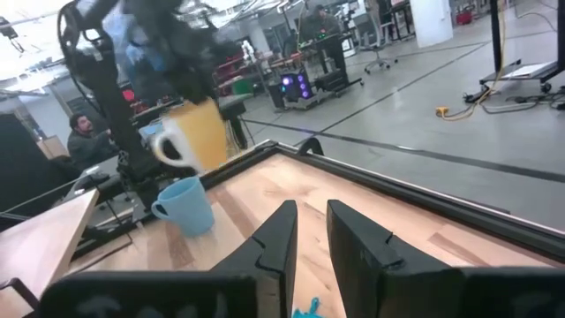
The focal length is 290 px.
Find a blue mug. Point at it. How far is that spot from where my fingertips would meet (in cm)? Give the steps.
Where the fingertips would meet: pixel (311, 208), depth ≈ 10.9 cm
Blue mug: pixel (183, 201), depth ≈ 54.8 cm
Ahead = object depth − fingertip depth = 54.8 − 10.9 = 43.9 cm
Right of the fingertips ≈ -20.3 cm
Down from the fingertips ≈ 6.2 cm
Distance = √(ahead² + right² + down²) = √(43.9² + (-20.3)² + 6.2²) = 48.8 cm
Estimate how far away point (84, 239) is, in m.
0.688
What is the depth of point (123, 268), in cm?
56.6
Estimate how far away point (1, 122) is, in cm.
288.8
